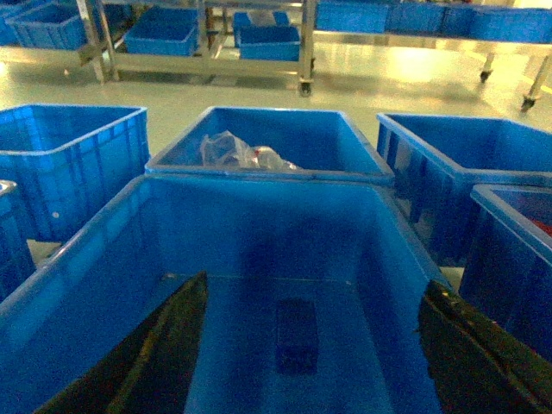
### Roughly how far is the surface at (180, 329) from the dark blue block at (297, 337) in the actual scene? Give it in millimetres. Number only.
303

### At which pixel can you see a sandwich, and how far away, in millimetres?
Not in view

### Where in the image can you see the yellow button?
Yellow button not visible

